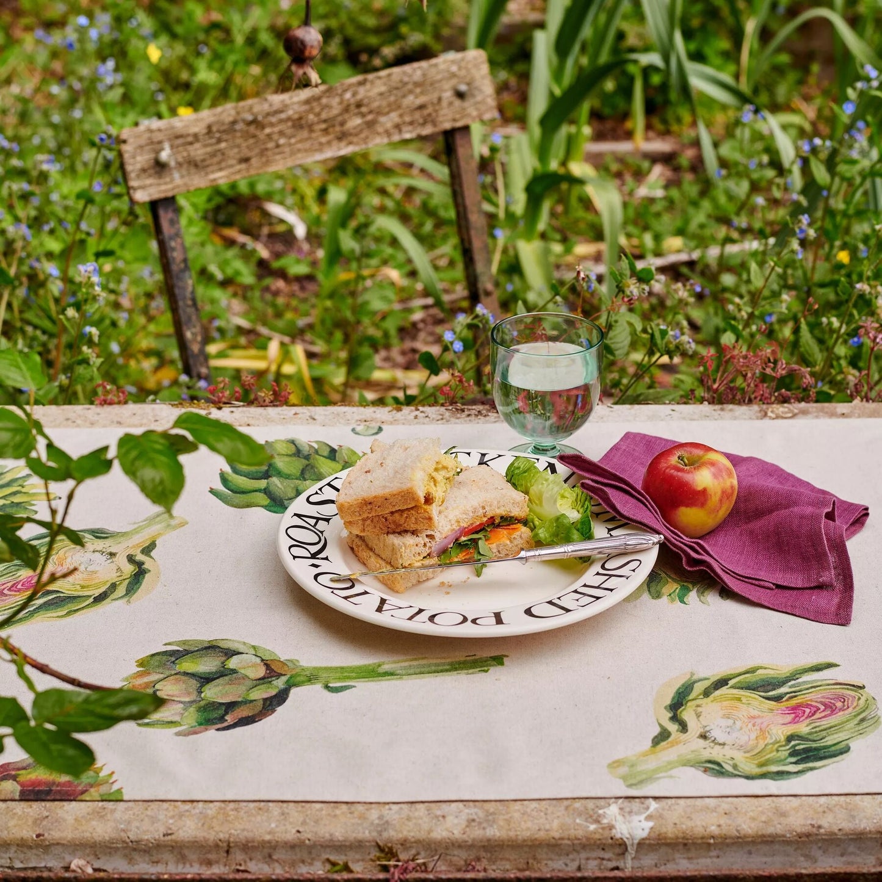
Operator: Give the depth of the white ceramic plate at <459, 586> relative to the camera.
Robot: 102.3 centimeters.
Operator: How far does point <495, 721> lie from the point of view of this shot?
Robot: 92.6 centimeters.
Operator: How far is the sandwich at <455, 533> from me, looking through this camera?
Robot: 103.0 centimeters.
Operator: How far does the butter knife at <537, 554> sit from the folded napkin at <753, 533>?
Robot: 17.8 centimeters.
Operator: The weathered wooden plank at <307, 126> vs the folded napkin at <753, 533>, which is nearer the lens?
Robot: The folded napkin.
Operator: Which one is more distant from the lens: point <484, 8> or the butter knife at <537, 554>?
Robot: Point <484, 8>.
